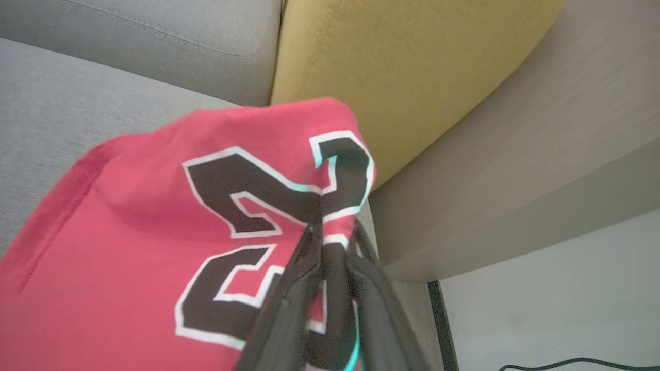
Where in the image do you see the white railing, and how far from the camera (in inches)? The camera can't see the white railing from here.
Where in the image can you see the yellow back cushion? (402, 67)
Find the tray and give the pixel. I don't see any tray in this image.
